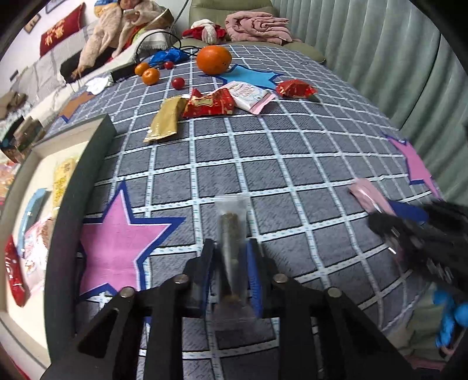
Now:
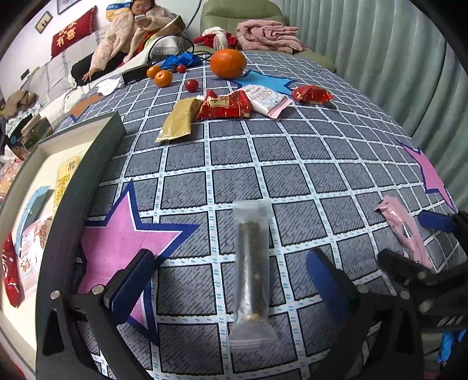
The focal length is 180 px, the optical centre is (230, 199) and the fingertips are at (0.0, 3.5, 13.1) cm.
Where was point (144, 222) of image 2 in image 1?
[137, 217]
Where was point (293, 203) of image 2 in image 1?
[271, 196]
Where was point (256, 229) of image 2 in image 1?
[234, 220]
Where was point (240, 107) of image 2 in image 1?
[223, 105]
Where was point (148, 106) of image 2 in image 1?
[137, 105]
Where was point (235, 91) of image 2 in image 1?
[219, 89]
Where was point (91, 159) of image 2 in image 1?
[85, 161]
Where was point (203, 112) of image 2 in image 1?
[188, 111]
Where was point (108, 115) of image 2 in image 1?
[98, 117]
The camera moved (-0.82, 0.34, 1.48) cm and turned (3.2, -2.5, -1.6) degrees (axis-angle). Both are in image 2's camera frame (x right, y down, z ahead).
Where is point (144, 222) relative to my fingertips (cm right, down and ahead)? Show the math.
Same point in image 1: (137, 217)
Lens distortion: too large to triangulate
Depth by eye: about 12.5 cm
Right of the camera: about -6.5 cm
Down from the camera: about 1.7 cm
Offset = (right, down, depth) - fingertips = (-6.5, 1.7, 12.5) - (0.0, 3.5, 13.1) = (-6.5, -1.8, -0.6) cm
Between the fingers? no
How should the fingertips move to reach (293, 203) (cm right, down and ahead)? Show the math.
Same point in image 1: (271, 196)
Lens distortion: too large to triangulate
Depth by eye: about 13.4 cm
Right of the camera: about 4.9 cm
Down from the camera: about 0.3 cm
Offset = (right, down, depth) - fingertips = (4.9, 0.3, 13.4) - (0.0, 3.5, 13.1) = (4.9, -3.2, 0.3) cm
Between the fingers? no
